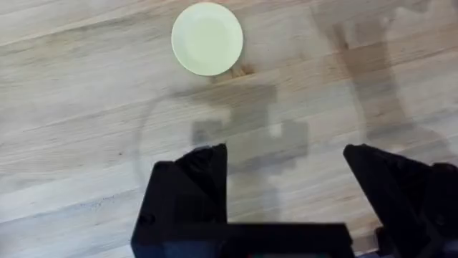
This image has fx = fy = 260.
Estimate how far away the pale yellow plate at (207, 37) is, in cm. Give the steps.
True size ~ 11.7 cm
Edges: (171, 39), (243, 39)
Size in pixels = 243 - 171 = 72 px
Depth = focal length * true size / size in pixels = 260 * 11.7 / 72 = 42.2 cm
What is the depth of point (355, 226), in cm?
46.5
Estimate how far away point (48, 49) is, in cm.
41.7
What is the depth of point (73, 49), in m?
0.42
